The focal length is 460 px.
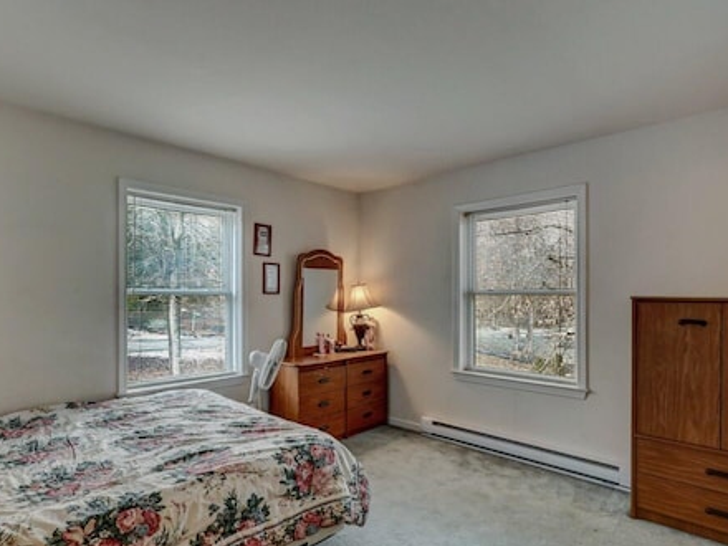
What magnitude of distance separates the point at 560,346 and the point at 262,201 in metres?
2.65

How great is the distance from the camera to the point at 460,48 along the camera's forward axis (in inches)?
84.8

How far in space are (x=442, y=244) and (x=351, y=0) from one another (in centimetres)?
265

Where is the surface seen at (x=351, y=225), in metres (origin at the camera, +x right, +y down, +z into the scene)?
(-0.15, -0.48, 4.81)

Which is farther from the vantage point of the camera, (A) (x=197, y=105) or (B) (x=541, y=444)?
(B) (x=541, y=444)

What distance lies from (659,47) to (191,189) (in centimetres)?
288

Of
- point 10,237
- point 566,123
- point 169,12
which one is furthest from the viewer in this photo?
point 566,123

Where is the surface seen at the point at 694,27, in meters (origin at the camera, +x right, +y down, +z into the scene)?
(1.32, -0.99, 2.06)

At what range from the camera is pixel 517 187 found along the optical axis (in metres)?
3.76

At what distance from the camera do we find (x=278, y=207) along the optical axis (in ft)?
13.4

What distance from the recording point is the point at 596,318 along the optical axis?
3343mm

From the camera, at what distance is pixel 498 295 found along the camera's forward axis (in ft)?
13.0

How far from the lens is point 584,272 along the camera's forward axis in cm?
340

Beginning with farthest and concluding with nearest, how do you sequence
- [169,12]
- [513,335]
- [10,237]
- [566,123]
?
[513,335] → [566,123] → [10,237] → [169,12]

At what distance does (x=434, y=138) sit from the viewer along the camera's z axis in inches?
130

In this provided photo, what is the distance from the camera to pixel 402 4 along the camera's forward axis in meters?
1.82

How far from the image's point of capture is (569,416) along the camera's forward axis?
11.2 feet

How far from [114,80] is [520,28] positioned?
1.93 meters

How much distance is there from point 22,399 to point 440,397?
3.18 metres

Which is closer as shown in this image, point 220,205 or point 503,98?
point 503,98

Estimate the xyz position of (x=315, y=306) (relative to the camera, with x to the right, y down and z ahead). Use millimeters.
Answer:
(-481, 333, 4349)

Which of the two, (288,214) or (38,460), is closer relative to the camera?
(38,460)

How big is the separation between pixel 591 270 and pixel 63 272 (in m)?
3.52
